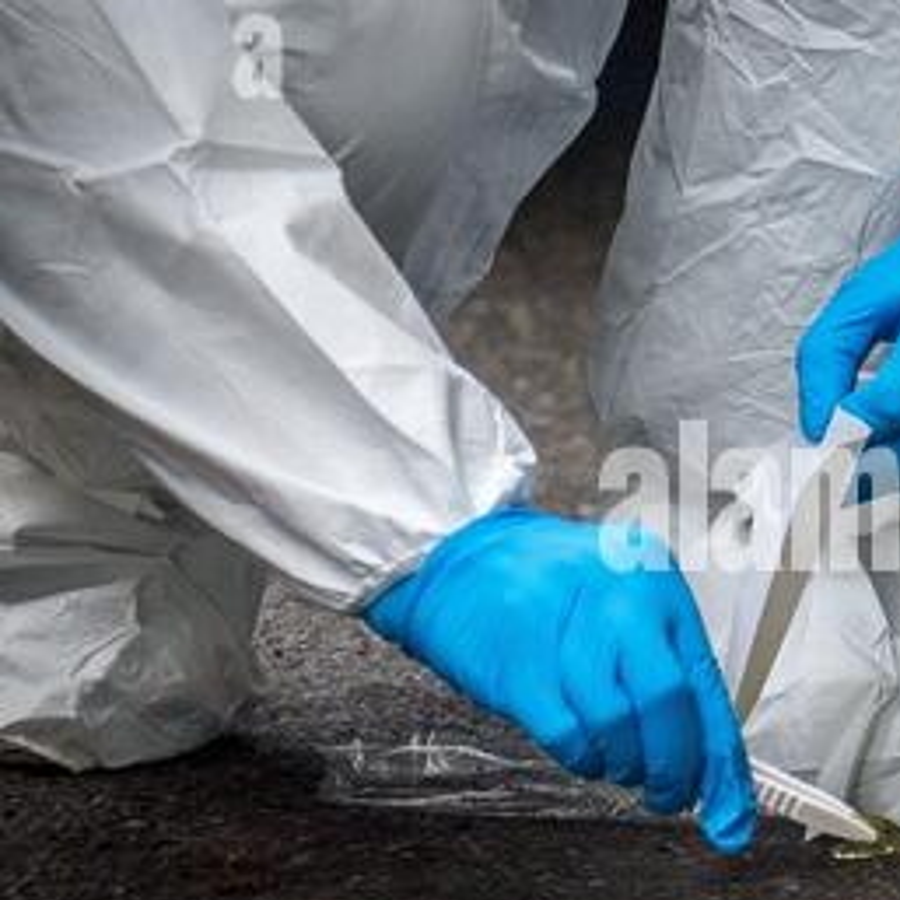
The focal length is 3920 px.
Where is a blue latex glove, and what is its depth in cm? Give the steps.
Pixel: (583, 656)
Endpoints: (439, 548), (754, 800)
Span in the image = √((754 − 439)² + (800 − 548)²) = 403 px
True span ≈ 14.4 cm
Distance = focal length × true span / span in the image = 3920 × 14.4 / 403 = 140.1 cm
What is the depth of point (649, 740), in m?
1.400
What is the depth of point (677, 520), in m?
1.730
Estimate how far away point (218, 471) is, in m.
1.424
